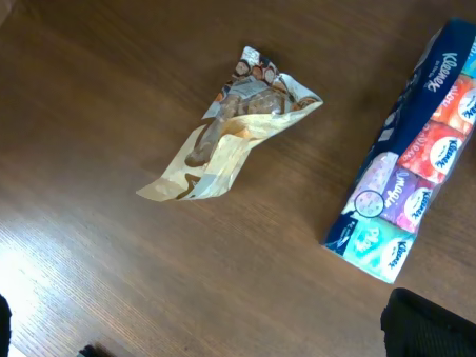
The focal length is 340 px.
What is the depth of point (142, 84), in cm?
44.5
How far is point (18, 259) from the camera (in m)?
0.451
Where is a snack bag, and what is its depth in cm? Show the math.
Pixel: (264, 101)
Opposite edges: (191, 198), (285, 73)
Size in pixels = √((285 - 191)² + (198 - 73)²) = 156 px
Actual size ≈ 16.6 cm
Depth = focal length × actual size / size in pixels = 340 × 16.6 / 156 = 36.2 cm
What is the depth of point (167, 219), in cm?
42.4
